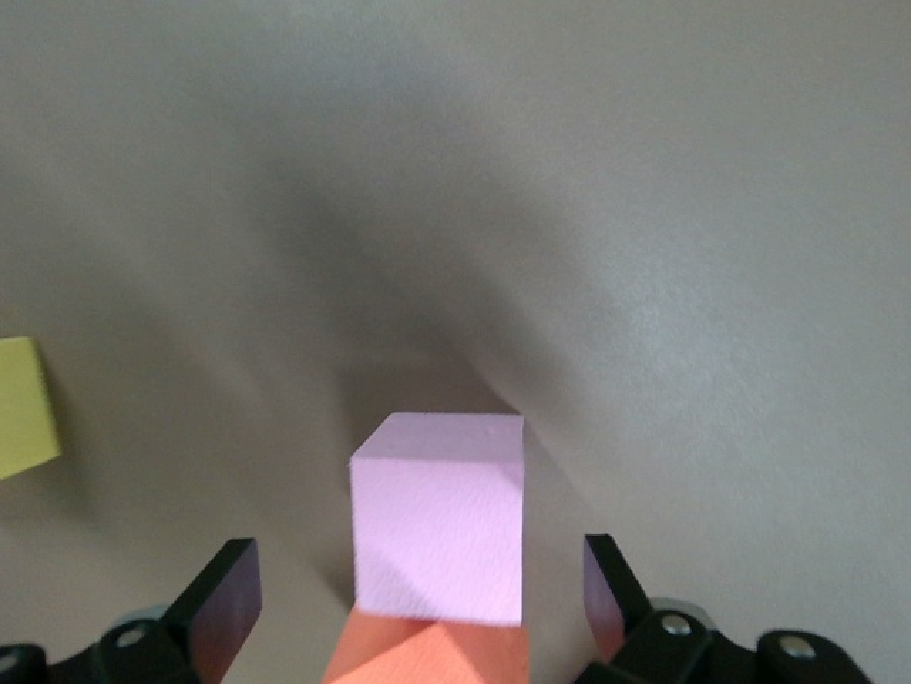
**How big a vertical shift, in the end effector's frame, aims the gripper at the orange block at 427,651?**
Down: 5 cm.

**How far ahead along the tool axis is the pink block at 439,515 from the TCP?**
2 cm.

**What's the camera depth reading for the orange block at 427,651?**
20 cm.

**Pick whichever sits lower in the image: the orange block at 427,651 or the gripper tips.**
The orange block at 427,651.

